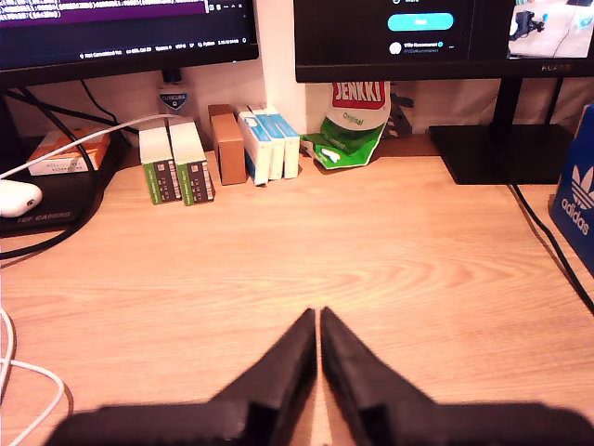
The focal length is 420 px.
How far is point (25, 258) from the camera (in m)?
0.383
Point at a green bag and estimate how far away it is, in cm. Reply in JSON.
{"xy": [349, 129], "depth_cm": 57.2}
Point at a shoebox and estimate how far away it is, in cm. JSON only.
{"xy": [576, 200], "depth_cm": 36.9}
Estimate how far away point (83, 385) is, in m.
0.266
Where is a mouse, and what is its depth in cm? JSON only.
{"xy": [15, 197], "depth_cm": 41.6}
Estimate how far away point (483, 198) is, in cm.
45.4
